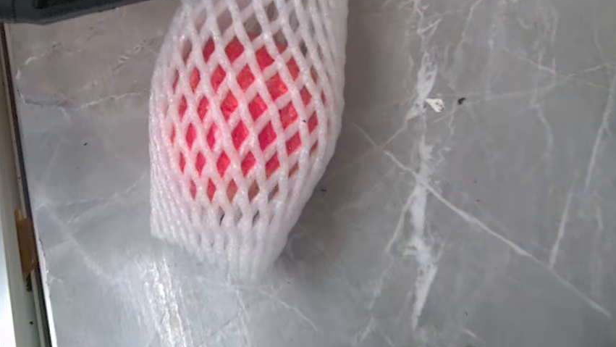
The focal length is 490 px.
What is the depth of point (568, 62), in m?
0.21
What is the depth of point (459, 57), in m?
0.22
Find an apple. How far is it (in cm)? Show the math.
Position in the image: (242, 104)
Opposite edges: (166, 38), (343, 107)
Apparent span = √((343 − 166)² + (107 − 38)²) = 190 px
Real span ≈ 6.9 cm
Distance from the camera = focal length × real span ÷ apparent span = 490 × 6.9 ÷ 190 = 17.8 cm
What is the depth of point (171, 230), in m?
0.18
